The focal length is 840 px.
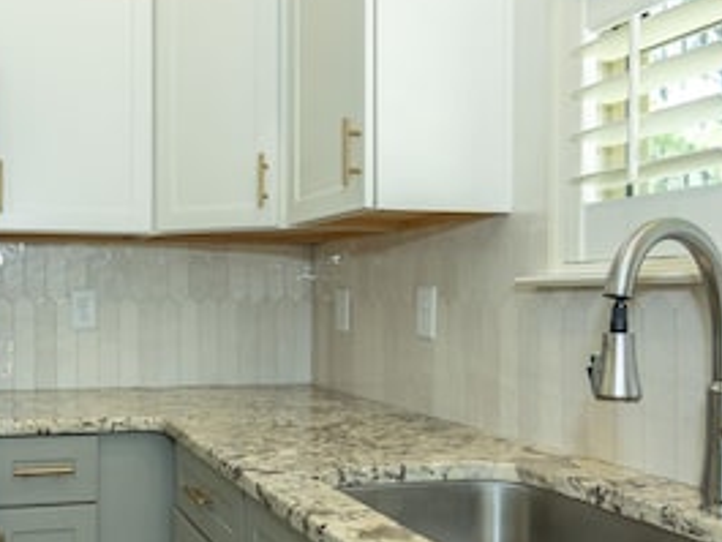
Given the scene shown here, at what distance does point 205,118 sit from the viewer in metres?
2.30

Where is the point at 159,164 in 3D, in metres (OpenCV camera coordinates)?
(-0.58, -0.30, 2.36)

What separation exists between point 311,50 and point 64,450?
3.75ft

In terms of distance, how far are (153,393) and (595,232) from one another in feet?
4.68

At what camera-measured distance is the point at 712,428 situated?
4.10 feet

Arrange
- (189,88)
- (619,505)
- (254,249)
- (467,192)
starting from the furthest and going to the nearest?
(254,249), (189,88), (467,192), (619,505)

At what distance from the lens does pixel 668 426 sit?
4.81ft

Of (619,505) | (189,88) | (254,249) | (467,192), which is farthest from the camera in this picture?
(254,249)

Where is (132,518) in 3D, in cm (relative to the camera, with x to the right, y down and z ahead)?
(-57, 62, 200)

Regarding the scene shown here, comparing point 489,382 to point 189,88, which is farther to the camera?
point 189,88

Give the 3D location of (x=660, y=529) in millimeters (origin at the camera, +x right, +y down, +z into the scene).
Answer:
(402, 364, 1258)

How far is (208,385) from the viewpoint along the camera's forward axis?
2.70m

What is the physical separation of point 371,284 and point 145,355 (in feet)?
2.50

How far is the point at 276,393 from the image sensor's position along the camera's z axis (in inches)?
102

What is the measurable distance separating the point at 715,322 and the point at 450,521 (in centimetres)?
54

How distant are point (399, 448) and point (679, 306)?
21.0 inches

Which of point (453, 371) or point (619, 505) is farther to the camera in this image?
point (453, 371)

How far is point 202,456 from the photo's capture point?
1.63 meters

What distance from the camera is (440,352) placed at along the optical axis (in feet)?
6.92

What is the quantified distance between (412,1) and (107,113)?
3.15 ft

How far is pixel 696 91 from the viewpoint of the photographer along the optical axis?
4.92ft

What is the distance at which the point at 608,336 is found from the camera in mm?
1151
